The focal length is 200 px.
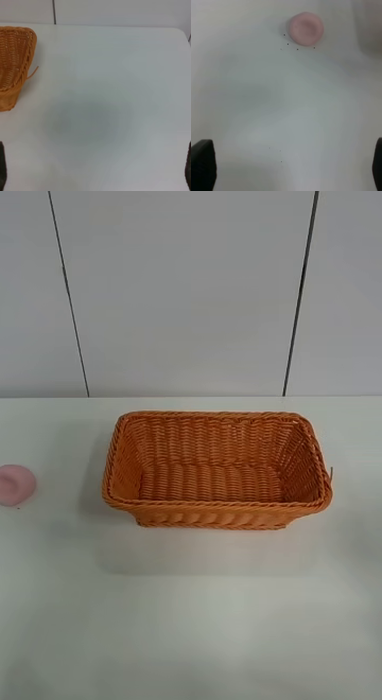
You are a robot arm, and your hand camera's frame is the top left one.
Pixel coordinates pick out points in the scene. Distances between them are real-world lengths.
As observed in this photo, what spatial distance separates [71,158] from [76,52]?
0.319 metres

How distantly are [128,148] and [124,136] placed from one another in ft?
0.080

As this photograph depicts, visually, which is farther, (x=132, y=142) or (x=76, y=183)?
(x=132, y=142)

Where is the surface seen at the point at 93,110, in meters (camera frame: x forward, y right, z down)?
(0.436, -0.005, 0.033)

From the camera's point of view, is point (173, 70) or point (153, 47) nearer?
point (173, 70)

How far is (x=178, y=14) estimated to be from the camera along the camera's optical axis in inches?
25.27

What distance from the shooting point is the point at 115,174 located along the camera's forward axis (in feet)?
1.141

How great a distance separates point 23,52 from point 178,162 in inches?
16.38

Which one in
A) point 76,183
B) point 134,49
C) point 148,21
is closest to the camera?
point 76,183

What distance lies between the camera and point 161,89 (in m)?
0.485

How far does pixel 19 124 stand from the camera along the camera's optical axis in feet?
1.347

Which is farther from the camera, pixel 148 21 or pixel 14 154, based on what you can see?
pixel 148 21

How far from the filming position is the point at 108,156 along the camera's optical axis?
0.369 m

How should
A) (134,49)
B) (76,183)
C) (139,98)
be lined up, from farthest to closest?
1. (134,49)
2. (139,98)
3. (76,183)

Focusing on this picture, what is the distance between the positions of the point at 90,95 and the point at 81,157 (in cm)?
15.1

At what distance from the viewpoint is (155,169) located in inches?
13.93

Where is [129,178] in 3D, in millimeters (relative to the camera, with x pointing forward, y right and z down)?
(343, 57, 139)

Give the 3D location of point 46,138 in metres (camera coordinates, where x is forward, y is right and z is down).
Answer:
(0.390, -0.095, 0.084)

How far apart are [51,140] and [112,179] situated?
0.441 feet

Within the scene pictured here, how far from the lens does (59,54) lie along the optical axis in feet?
1.866

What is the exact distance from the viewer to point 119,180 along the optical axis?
1.119 ft

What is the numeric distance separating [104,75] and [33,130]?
223 millimetres

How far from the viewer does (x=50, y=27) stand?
0.667 metres
